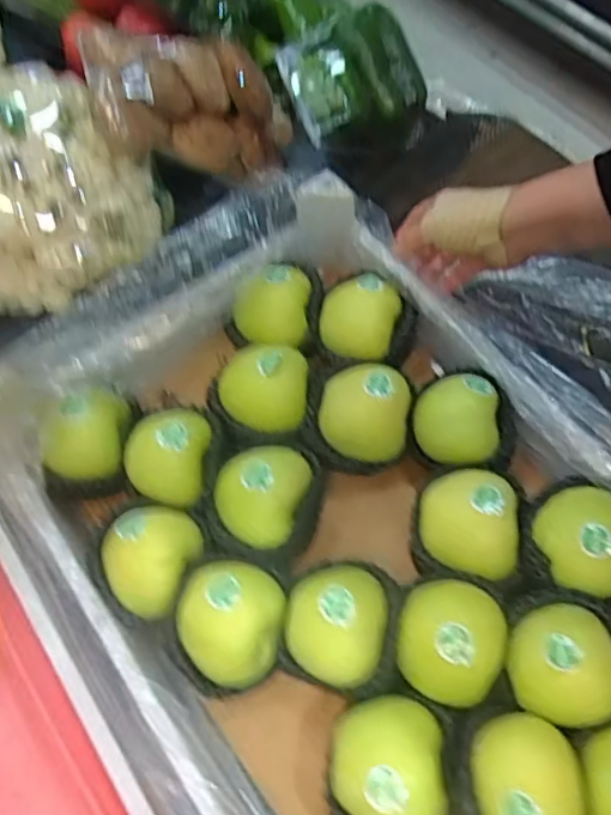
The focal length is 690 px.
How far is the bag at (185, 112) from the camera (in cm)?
58.8
